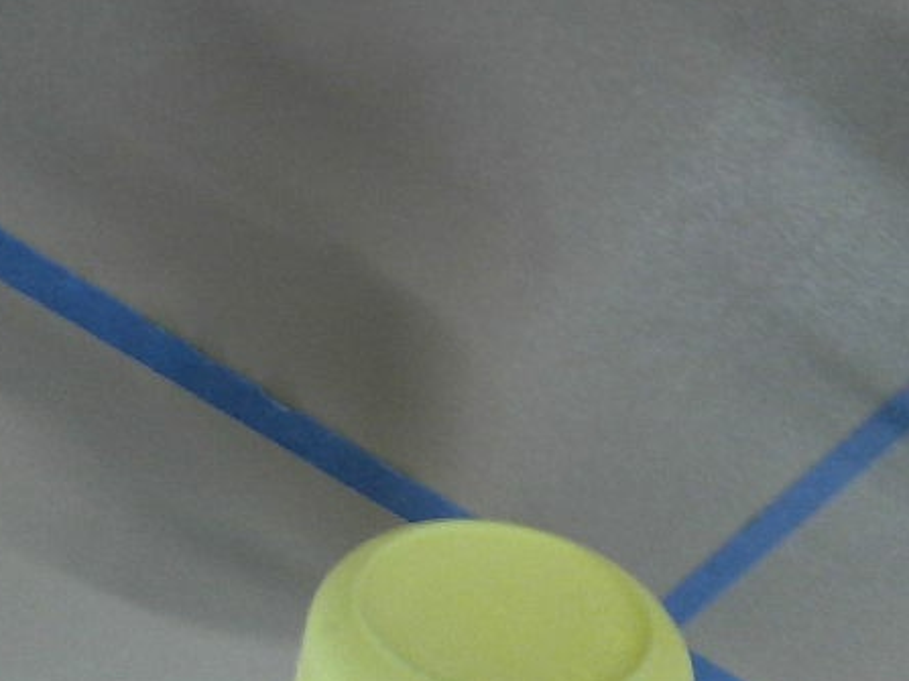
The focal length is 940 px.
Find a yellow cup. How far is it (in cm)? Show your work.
Location: (476, 647)
Endpoints: (304, 647), (684, 647)
Apparent span = 684 - 304 = 380 px
True span ≈ 5.5 cm
Distance from the camera = focal length × true span / apparent span = 940 × 5.5 / 380 = 13.6 cm
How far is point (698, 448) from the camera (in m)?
0.20
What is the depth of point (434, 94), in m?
0.17
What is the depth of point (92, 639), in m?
0.23
